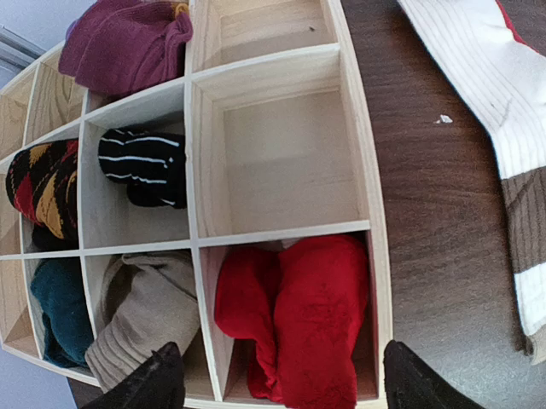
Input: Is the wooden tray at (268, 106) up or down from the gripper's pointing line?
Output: up
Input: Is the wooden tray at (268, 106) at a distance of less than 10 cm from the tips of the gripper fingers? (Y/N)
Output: N
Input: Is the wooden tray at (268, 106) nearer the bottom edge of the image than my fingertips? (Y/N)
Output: N
